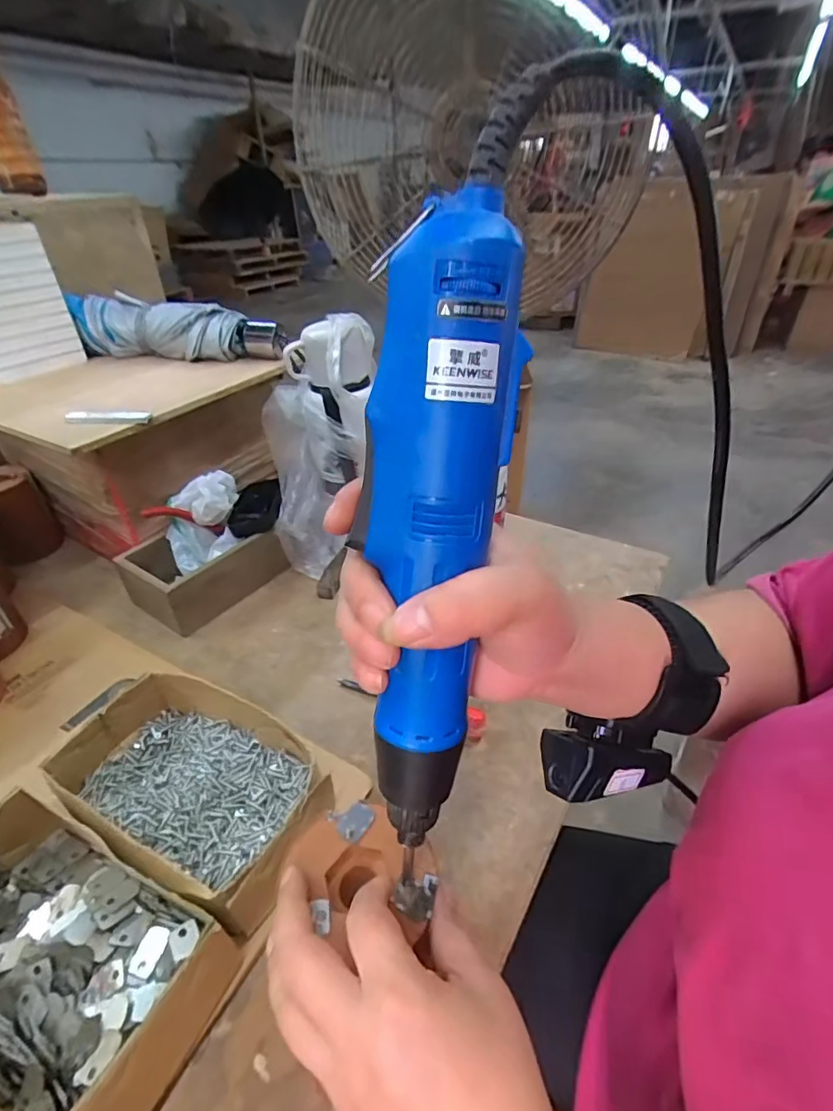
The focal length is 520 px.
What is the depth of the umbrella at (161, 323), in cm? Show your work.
Endpoints: (74, 324), (285, 334)
Actual size ≈ 25.7 cm
Size in pixels = √((285 - 74)² + (334 - 324)²) = 211 px
Distance from the camera = focal length × actual size / size in pixels = 520 × 25.7 / 211 = 63.3 cm
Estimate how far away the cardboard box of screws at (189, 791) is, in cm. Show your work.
Endpoints: (51, 756), (272, 908)
Actual size ≈ 18.8 cm
Size in pixels = √((272 - 51)² + (908 - 756)²) = 268 px
Distance from the camera = focal length × actual size / size in pixels = 520 × 18.8 / 268 = 36.5 cm
